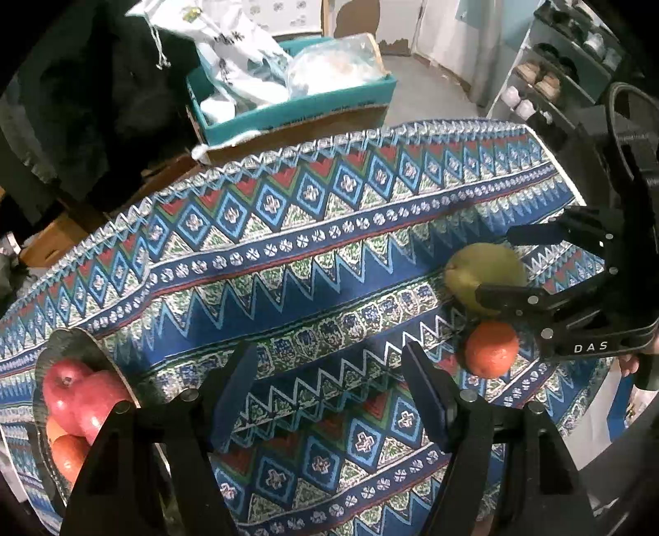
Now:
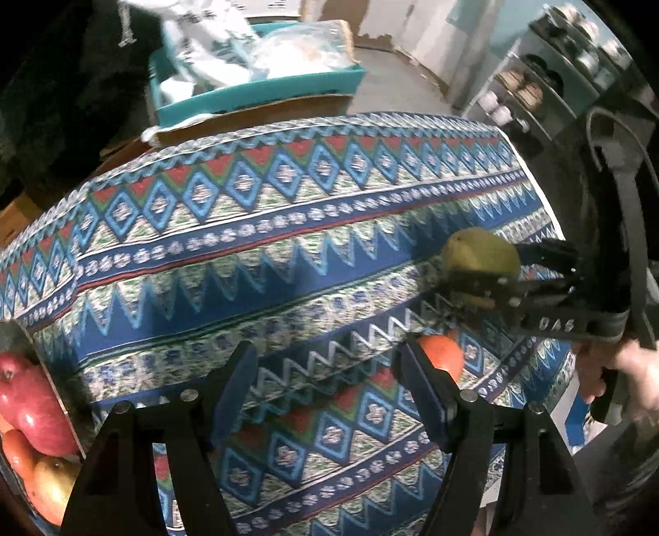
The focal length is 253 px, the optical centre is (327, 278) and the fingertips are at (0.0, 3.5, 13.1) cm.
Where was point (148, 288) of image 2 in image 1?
[229, 292]
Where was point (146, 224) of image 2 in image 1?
[220, 233]
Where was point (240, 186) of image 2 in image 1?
[308, 197]
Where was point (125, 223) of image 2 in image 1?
[198, 233]
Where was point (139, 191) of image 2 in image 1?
[208, 203]
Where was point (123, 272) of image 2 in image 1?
[202, 278]
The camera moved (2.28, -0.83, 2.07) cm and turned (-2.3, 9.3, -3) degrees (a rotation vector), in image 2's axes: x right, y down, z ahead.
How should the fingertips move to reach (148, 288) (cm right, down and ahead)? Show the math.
Match in image 1: (229, 292)
Lens distortion: too large to triangulate
Depth ≈ 14.2 cm
Right of the camera ≈ -12.3 cm
Down from the camera ≈ 0.7 cm
Offset = (right, down, depth) - fingertips = (-12.3, 0.7, 14.2) - (0.0, 3.5, 13.1) = (-12.3, -2.8, 1.1) cm
Is that point where the fingertips would close? no
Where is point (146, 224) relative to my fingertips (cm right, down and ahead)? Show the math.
Match in image 1: (220, 233)
Lens distortion: too large to triangulate
Depth ≈ 15.5 cm
Right of the camera ≈ -14.0 cm
Down from the camera ≈ -4.1 cm
Offset = (right, down, depth) - fingertips = (-14.0, -4.1, 15.5) - (0.0, 3.5, 13.1) = (-14.0, -7.6, 2.4) cm
Is that point where the fingertips would close? no
